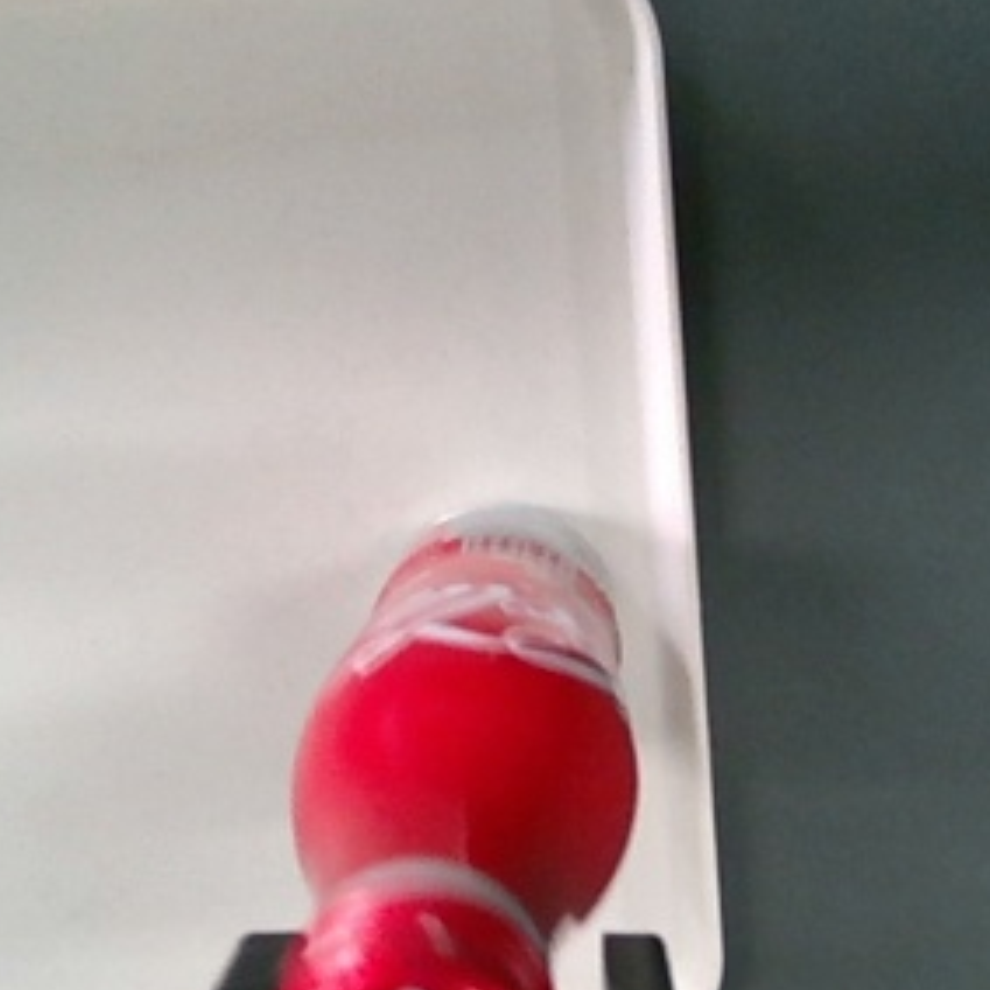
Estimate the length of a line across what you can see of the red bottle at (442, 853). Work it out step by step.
Real size ≈ 4.0 cm
Endpoints: (296, 817), (598, 893)
Size in the image = sqrt((598 - 296)^2 + (893 - 817)^2) = 311 px
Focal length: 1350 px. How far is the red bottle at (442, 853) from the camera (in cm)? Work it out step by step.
Distance from the camera = focal length * real size / size in the image = 1350 * 4.0 / 311 = 17.4 cm
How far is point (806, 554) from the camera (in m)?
0.306
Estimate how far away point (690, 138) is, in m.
0.290
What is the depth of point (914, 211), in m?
0.292
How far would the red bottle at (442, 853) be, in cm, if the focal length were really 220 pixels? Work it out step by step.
Distance from the camera = focal length * real size / size in the image = 220 * 4.0 / 311 = 2.8 cm
